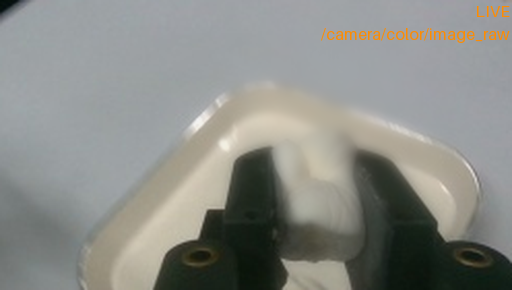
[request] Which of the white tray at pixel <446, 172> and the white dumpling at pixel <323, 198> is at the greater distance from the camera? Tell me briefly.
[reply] Looks like the white tray.
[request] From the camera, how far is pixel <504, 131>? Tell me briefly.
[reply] Looks like 0.225 metres.
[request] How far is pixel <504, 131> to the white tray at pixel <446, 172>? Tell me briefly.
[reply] Straight line: 0.046 metres.
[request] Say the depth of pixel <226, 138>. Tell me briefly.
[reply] 0.266 metres from the camera.
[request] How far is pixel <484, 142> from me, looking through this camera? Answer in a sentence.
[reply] It's 0.223 metres away.
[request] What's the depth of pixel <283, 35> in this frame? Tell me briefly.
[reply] About 0.318 metres from the camera.
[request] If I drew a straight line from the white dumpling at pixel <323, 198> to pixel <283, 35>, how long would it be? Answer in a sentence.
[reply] I get 0.241 metres.
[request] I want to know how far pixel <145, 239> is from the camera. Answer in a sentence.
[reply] I'd estimate 0.235 metres.
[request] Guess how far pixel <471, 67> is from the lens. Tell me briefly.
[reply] Maybe 0.257 metres.
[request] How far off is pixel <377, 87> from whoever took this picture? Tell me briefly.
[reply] Close to 0.265 metres.
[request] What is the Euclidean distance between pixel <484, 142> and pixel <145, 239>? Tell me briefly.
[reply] Roughly 0.181 metres in a straight line.
